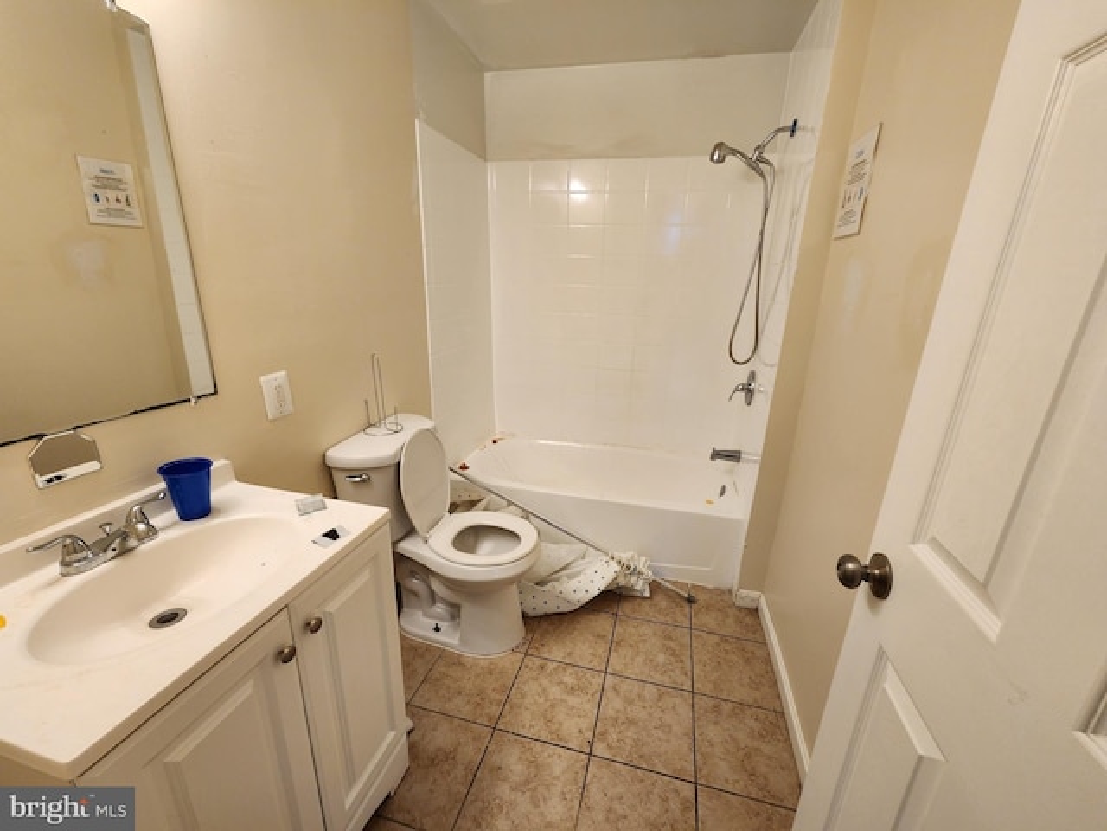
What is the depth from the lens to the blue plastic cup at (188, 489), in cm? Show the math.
Edge pixels: (185, 457), (185, 521)
Actual size across the view ≈ 13.4 cm
Apparent size = 521 - 457 = 64 px
Focal length ≈ 460 px
Distance = focal length × actual size / apparent size = 460 × 13.4 / 64 = 96.3 cm
